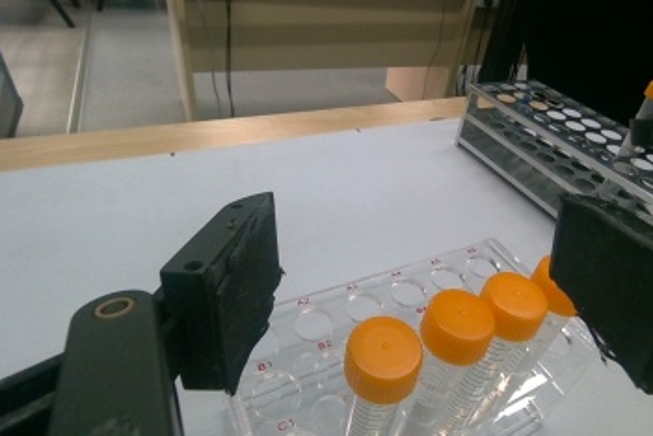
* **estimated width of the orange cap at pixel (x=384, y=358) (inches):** 0.8
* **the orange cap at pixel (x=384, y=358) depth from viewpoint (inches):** 4.1
